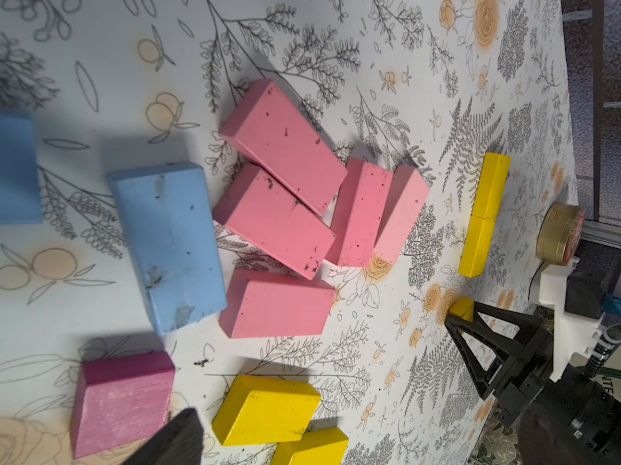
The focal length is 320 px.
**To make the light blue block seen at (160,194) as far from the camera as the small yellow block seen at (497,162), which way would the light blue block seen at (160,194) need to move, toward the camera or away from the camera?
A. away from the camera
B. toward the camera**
A

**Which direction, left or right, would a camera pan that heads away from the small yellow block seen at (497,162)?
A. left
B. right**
A

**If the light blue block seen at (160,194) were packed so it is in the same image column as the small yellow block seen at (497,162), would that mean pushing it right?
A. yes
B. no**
A

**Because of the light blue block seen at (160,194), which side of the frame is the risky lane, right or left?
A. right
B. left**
B

